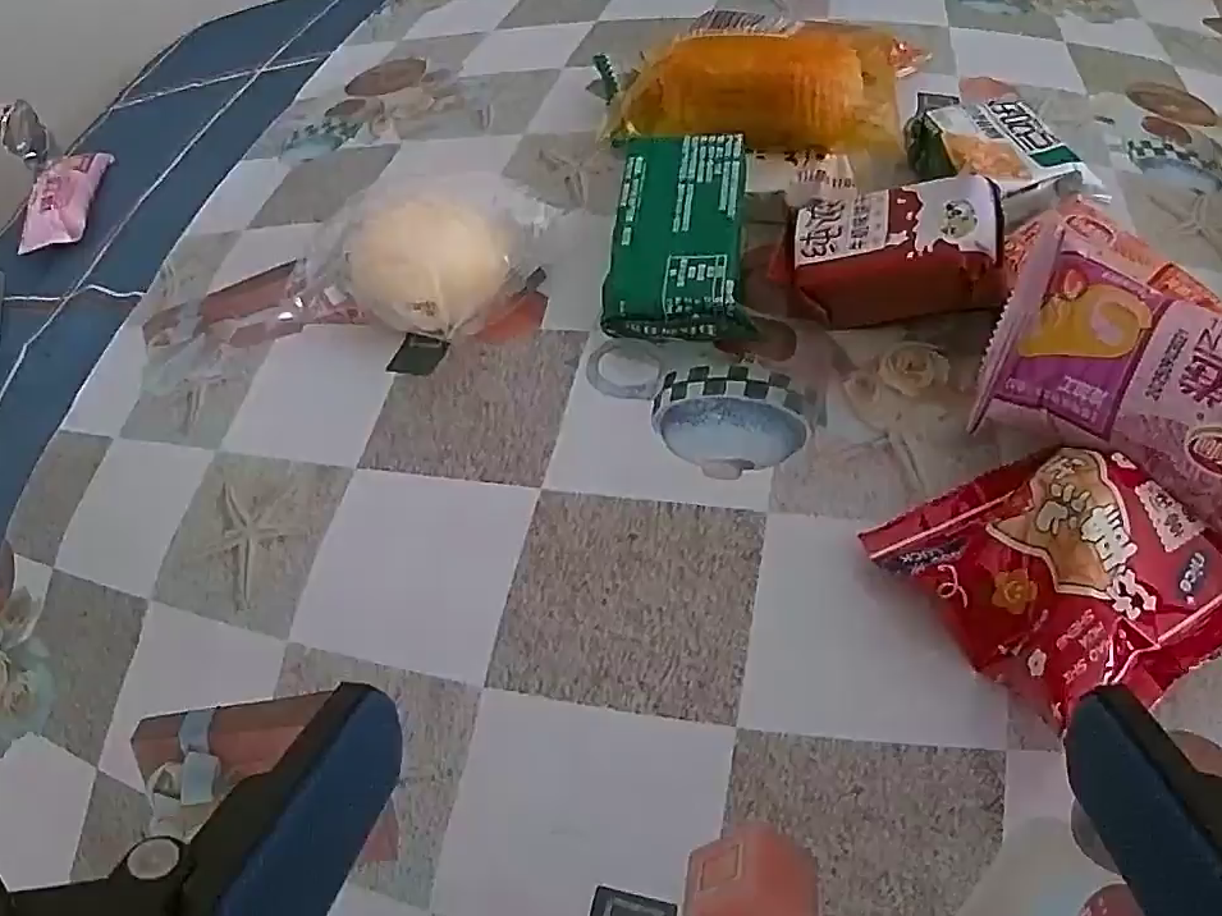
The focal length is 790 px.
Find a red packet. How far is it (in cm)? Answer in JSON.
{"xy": [1065, 578], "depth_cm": 16.0}
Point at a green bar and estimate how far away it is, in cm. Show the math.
Position in the image: (677, 233)
Edge pixels: (612, 237), (744, 238)
Span in pixels = √((744 - 612)² + (238 - 237)²) = 132 px
True span ≈ 4.3 cm
Distance = focal length × true span / span in pixels = 790 × 4.3 / 132 = 25.7 cm
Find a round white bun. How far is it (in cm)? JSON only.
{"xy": [425, 262], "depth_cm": 24.0}
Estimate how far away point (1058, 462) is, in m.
0.180
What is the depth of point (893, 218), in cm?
23.6
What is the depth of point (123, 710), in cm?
19.1
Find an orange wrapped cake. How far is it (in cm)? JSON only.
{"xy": [767, 86], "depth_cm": 25.7}
